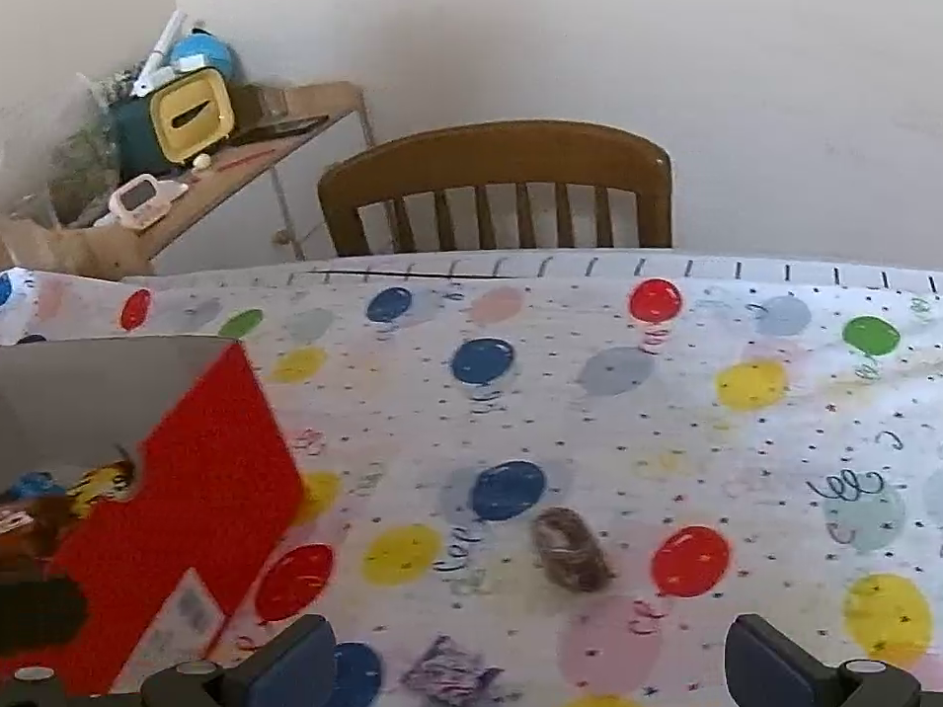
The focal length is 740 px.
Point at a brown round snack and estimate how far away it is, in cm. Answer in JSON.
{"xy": [572, 550], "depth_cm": 31.1}
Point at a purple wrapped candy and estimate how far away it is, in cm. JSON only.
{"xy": [453, 673], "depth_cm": 29.6}
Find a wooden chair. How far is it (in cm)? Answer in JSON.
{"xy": [496, 188], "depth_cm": 88.6}
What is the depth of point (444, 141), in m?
0.827
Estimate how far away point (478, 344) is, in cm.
50.0
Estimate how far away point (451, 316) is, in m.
0.534
